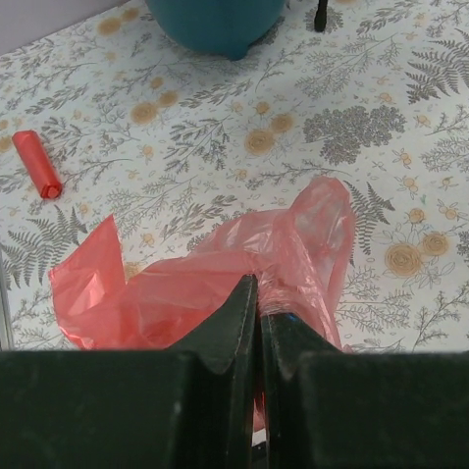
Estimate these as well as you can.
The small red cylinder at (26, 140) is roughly 31 mm across.
